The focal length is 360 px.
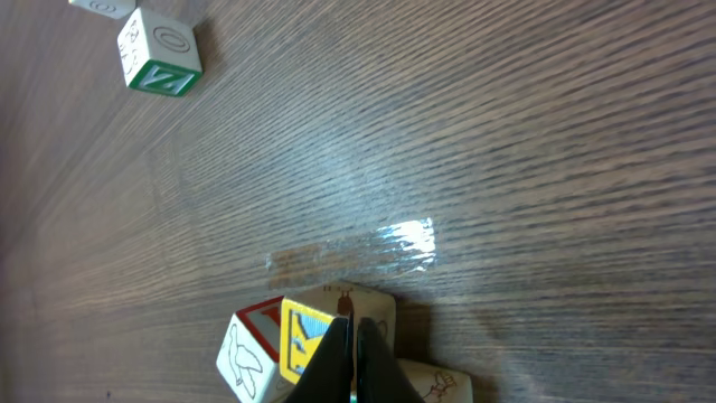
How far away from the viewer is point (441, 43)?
0.119 m

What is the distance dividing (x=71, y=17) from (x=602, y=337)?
0.450 meters

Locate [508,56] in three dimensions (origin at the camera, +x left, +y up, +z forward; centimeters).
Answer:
(-4.6, 4.3, 10.7)

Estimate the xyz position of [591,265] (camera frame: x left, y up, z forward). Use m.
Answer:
(-0.064, -0.018, 0.097)

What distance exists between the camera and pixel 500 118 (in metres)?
0.110

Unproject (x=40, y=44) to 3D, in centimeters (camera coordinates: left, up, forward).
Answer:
(33.9, 16.9, 38.9)

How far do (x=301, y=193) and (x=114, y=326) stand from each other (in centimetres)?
24.8

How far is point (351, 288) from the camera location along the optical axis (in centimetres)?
13.9

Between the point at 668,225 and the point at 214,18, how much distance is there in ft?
0.701

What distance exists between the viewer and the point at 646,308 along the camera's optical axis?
3.57 inches

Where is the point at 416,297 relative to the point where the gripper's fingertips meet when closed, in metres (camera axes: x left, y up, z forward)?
(-0.022, 0.001, 0.035)

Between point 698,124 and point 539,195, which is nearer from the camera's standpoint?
point 698,124

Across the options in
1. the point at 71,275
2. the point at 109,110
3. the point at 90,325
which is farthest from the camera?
the point at 71,275

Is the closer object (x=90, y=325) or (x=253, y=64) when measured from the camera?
(x=253, y=64)

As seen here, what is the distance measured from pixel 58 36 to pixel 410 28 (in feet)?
1.306

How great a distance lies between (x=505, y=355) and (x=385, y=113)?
3.55 inches

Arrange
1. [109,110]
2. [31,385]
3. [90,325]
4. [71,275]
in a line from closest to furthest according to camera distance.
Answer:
[109,110], [90,325], [71,275], [31,385]

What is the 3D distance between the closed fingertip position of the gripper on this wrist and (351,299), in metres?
0.033

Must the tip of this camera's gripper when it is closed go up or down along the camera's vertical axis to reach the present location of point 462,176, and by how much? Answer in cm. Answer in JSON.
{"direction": "up", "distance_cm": 4.3}

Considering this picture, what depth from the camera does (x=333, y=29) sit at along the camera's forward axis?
146 mm

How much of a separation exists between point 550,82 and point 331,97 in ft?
0.264

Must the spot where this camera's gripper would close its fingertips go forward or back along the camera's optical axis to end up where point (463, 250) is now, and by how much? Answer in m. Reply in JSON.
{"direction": "forward", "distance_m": 0.023}

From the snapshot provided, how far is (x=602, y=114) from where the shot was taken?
9.4 cm

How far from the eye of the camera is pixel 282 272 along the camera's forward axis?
171mm

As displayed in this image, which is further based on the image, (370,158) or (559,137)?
(370,158)

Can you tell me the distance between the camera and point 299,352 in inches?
4.83

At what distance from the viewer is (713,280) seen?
0.083m
